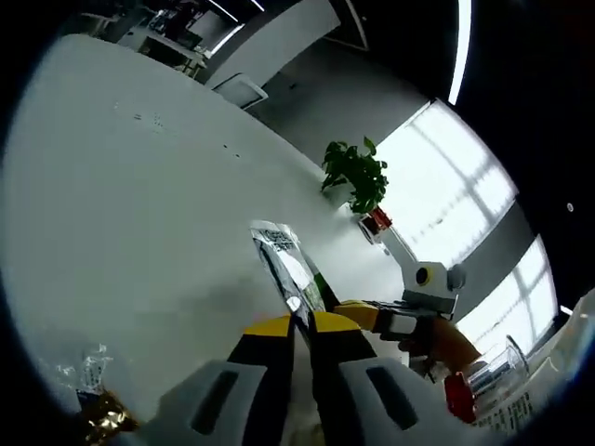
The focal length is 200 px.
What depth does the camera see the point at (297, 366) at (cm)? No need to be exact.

about 15 centimeters

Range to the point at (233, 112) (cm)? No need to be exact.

about 65 centimeters

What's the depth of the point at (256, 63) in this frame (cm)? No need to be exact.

about 189 centimeters

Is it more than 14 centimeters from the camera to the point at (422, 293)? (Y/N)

Y

